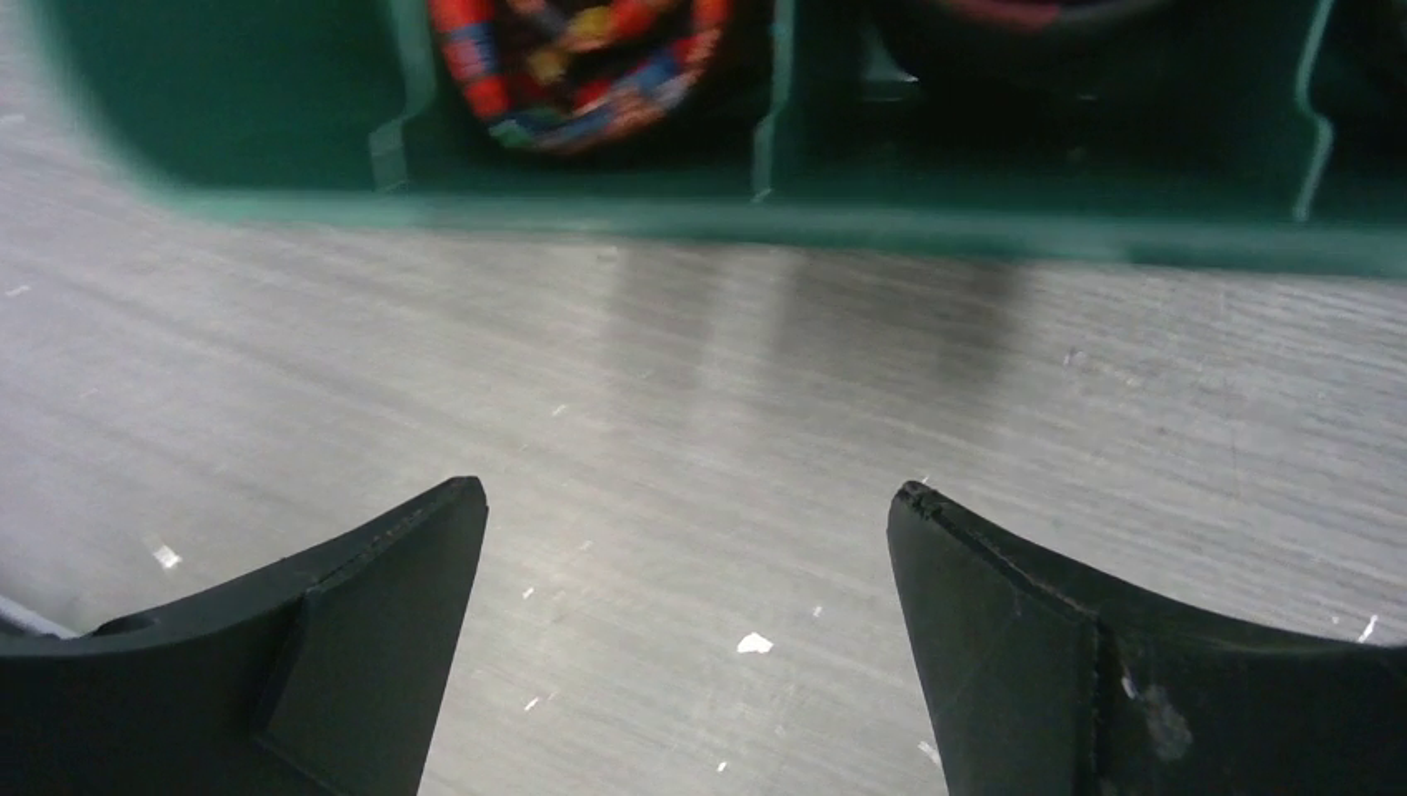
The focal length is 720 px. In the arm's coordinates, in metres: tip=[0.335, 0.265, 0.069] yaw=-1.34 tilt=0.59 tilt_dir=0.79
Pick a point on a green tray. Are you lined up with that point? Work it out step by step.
Green tray: pixel (276, 108)
Going straight down, the gripper lands at: (748, 405)
Gap right in the picture ~ -0.086 m
Gap up in the picture ~ 0.075 m
Picture right, in the arm's axes = (cos(yaw), sin(yaw)) = (cos(-1.34), sin(-1.34)) = (0.229, -0.973)
Picture up, in the arm's axes = (-sin(yaw), cos(yaw)) = (0.973, 0.229)
Move = gap right * picture right + gap up * picture up = -0.086 * (0.229, -0.973) + 0.075 * (0.973, 0.229) = (0.053, 0.101) m
Goal = tip + move = (0.335, 0.265) + (0.053, 0.101) = (0.388, 0.366) m
Length of the move = sqrt(0.053**2 + 0.101**2) = 0.114 m
Lined up (within 0.02 m)? 0.114 >= 0.02, so no
